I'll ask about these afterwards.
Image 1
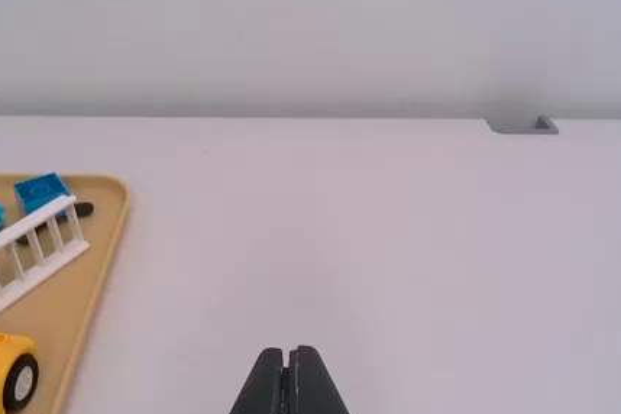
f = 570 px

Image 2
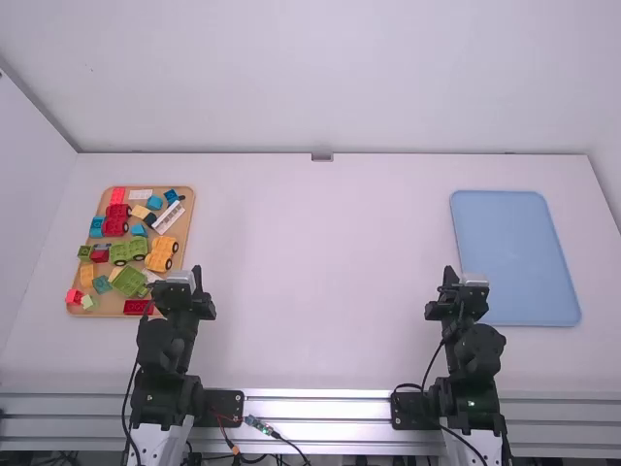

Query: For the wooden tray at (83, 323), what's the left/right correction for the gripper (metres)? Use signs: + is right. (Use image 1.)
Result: -0.116
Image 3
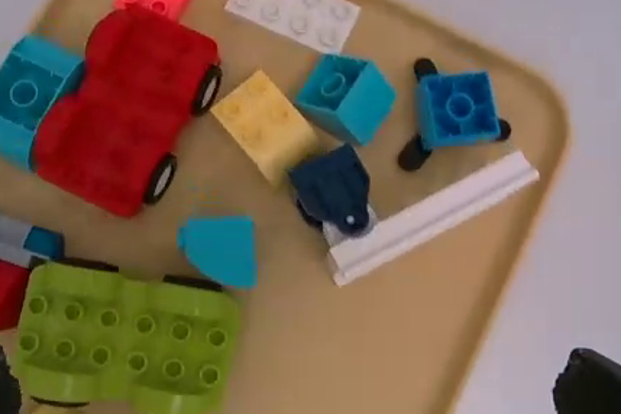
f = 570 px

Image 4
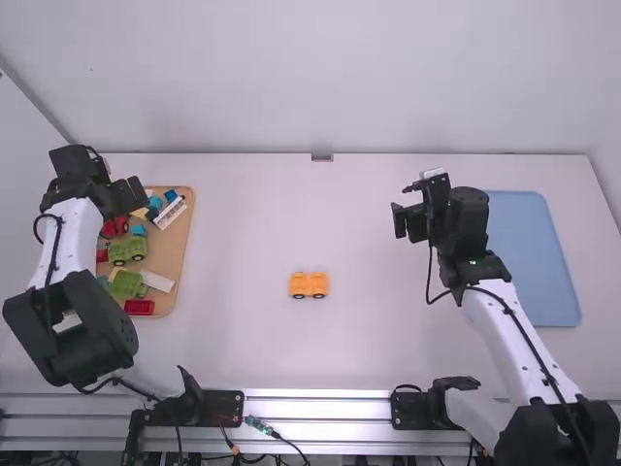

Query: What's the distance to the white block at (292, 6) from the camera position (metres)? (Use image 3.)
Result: 0.294
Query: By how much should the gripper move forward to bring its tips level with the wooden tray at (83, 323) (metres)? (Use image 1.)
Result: 0.187
